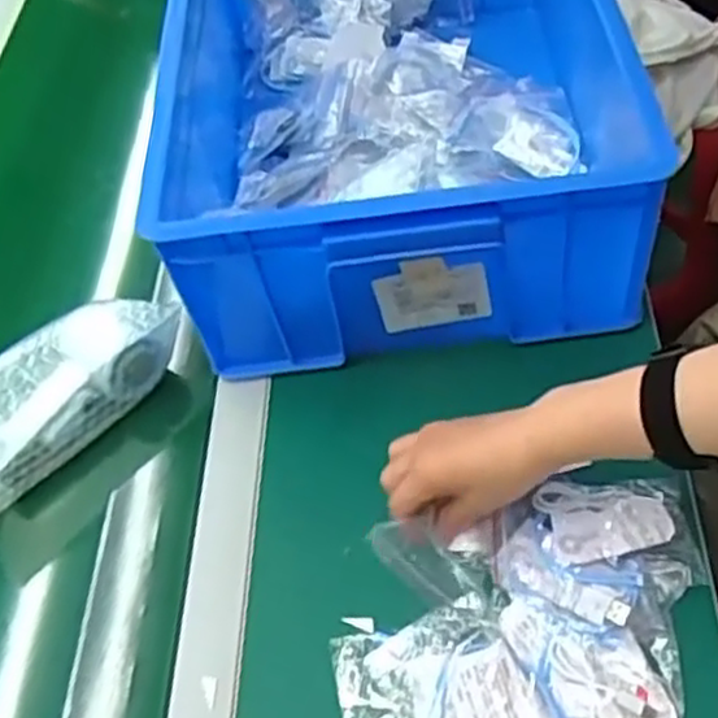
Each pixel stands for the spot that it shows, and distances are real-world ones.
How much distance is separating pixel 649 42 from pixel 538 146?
39.3 centimetres

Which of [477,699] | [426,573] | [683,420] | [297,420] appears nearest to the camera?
[683,420]

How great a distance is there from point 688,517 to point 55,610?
63.5cm

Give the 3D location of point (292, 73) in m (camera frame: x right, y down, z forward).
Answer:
(-0.063, -0.279, 0.883)

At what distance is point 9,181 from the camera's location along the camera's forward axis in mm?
1461

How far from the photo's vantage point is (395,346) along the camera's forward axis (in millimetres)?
679

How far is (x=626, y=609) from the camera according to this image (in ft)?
1.697

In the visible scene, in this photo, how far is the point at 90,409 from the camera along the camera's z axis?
673 millimetres

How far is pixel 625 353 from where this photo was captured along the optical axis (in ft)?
2.217

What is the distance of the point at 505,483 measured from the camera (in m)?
0.528

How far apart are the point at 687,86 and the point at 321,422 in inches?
26.39

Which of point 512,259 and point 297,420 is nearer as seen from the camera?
point 512,259

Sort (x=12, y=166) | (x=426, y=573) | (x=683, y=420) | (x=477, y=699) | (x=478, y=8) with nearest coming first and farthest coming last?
(x=683, y=420), (x=477, y=699), (x=426, y=573), (x=478, y=8), (x=12, y=166)

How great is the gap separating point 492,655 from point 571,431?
139 mm

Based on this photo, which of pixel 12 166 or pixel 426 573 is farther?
pixel 12 166

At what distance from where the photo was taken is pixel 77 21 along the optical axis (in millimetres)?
1267

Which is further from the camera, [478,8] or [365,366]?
[478,8]

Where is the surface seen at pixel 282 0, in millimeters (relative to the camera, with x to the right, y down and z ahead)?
(-74, -354, 895)

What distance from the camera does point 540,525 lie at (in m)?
0.573

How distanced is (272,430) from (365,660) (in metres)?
0.195

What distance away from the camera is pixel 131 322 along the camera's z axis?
67.2 cm

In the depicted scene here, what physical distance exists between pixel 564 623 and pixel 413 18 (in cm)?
64.5

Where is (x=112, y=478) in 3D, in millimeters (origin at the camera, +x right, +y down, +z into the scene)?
(-193, 94, 720)
